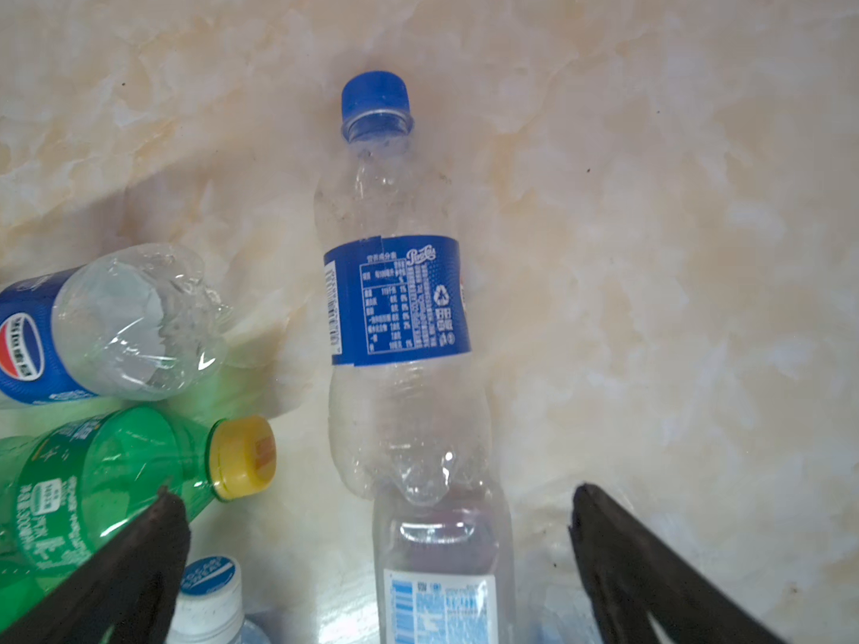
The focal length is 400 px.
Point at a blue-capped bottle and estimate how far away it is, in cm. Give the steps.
Location: (408, 421)
Edges: (381, 71), (415, 503)
Span in pixels = √((415 − 381)² + (503 − 71)²) = 433 px
Actual span ≈ 16.0 cm
Distance = focal length × actual span ÷ span in pixels = 400 × 16.0 ÷ 433 = 14.8 cm
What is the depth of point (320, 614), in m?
0.20
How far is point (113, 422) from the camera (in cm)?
17.3
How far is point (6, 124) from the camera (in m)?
0.23
